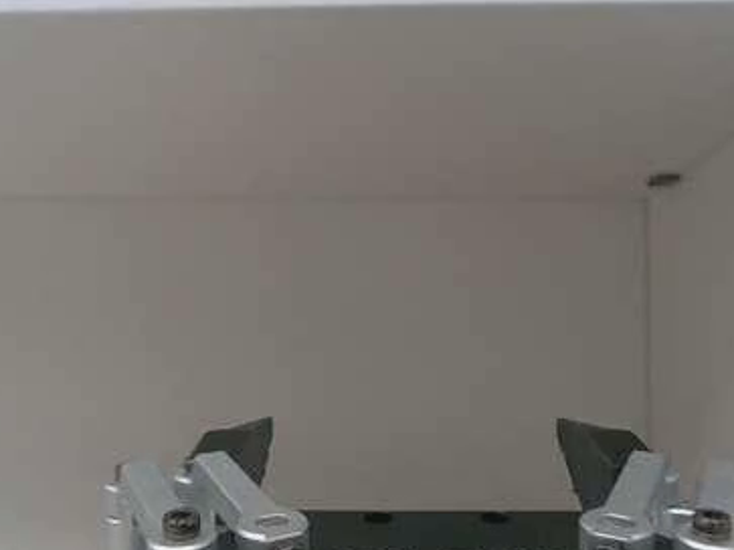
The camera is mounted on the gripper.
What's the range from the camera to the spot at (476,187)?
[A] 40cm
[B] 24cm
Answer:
[A]
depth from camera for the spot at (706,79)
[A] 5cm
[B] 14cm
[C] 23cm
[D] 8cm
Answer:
[C]
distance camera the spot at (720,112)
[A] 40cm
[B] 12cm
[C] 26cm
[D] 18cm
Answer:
[C]
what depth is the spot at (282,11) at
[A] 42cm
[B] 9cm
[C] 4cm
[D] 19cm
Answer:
[D]
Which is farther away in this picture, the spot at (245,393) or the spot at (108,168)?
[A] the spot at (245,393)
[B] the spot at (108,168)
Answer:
[A]
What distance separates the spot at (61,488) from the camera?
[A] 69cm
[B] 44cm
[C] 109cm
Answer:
[B]
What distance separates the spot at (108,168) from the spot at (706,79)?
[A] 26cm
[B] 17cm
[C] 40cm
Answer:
[A]
